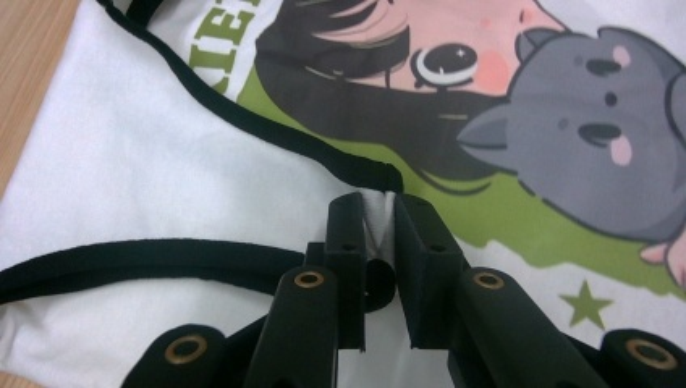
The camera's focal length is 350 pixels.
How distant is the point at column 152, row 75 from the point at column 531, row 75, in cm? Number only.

15.0

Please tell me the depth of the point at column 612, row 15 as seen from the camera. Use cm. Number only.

12.1

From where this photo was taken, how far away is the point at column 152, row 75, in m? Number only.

0.150

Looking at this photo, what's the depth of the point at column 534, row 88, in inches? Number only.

4.7

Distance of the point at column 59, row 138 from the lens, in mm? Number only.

148

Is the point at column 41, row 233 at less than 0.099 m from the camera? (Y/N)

N

